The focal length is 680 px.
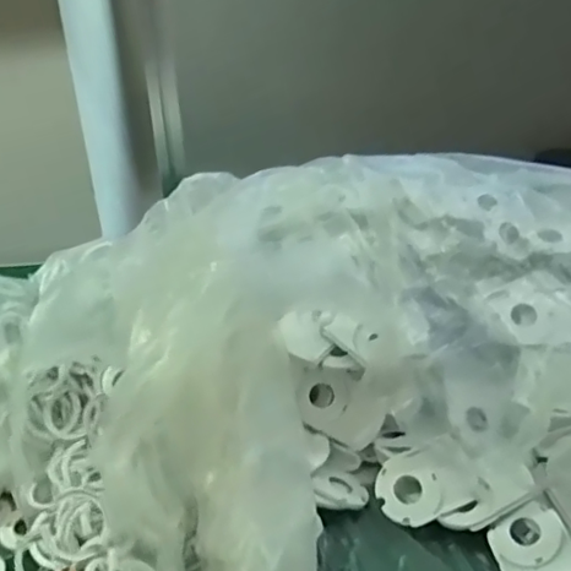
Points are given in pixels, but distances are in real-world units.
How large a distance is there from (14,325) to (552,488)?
21.29 inches

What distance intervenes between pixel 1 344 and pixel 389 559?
16.88 inches

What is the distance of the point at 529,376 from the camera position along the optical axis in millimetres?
591

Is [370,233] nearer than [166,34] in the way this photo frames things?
Yes

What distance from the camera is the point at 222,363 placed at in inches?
21.60

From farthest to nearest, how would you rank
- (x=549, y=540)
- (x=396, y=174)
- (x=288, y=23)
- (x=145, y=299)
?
(x=288, y=23) → (x=396, y=174) → (x=145, y=299) → (x=549, y=540)

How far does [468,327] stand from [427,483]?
15.5cm

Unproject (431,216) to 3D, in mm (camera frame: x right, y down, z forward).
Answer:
(146, -69, 672)

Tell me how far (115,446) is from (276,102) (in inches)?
69.84

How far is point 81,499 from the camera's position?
1.801 ft

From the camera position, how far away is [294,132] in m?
2.220

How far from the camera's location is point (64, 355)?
25.40 inches

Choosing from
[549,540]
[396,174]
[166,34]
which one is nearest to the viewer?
[549,540]

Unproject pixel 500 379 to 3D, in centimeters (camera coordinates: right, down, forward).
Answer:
(20.4, 8.8, 64.8)

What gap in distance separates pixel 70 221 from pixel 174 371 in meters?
0.859

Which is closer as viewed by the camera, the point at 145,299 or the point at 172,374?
the point at 172,374

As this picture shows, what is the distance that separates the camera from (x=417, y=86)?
6.602 feet

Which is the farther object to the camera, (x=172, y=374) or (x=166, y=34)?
(x=166, y=34)

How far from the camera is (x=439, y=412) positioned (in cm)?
62.0

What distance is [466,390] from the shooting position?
2.107 ft

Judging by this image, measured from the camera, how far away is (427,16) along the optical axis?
1925 millimetres

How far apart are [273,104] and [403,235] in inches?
63.12

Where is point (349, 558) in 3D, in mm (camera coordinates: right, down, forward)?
(53, 221, 565)
